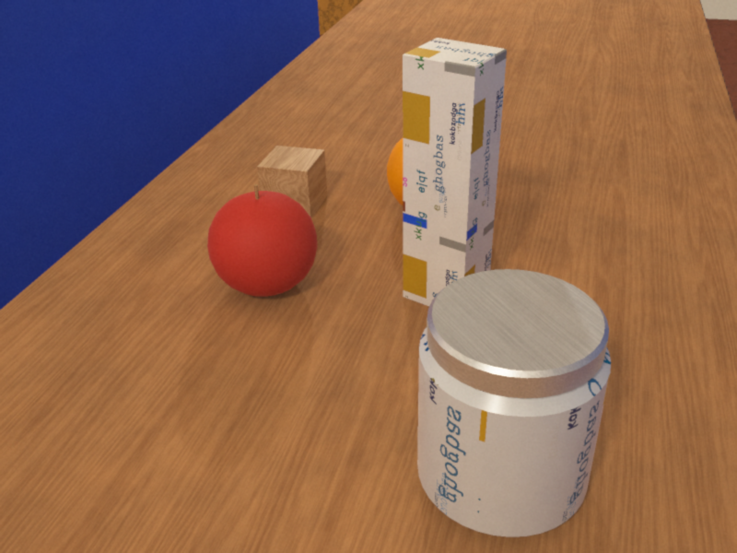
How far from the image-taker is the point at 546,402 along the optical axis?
0.31 m

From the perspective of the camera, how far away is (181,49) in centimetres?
123.0

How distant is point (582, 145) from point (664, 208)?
0.452 feet

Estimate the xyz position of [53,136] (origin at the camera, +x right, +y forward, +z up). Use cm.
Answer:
(-40.2, 95.9, 17.8)

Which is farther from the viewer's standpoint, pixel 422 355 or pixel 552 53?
pixel 552 53

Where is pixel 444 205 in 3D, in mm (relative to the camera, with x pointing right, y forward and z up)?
(47, 468, 44)

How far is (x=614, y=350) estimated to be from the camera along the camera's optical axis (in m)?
0.47

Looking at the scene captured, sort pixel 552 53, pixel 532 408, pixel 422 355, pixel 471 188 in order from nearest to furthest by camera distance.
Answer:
pixel 532 408, pixel 422 355, pixel 471 188, pixel 552 53

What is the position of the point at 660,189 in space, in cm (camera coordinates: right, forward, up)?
(25.5, 65.4, 7.6)

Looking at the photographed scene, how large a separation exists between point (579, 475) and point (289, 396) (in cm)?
17.6

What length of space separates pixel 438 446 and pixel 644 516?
112 mm

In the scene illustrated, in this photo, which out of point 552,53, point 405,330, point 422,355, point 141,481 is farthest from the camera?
point 552,53

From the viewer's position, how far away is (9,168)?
891mm

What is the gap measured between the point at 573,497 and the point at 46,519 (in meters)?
0.26

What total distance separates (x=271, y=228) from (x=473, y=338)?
210 millimetres

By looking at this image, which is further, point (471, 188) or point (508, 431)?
point (471, 188)

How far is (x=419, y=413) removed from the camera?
1.185 ft

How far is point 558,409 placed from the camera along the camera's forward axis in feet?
1.02

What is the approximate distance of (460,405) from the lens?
32.0 centimetres

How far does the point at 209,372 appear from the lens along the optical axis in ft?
1.53

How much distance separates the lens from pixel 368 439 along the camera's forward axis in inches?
16.35

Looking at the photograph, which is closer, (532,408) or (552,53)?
(532,408)

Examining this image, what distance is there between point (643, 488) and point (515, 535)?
0.257 feet
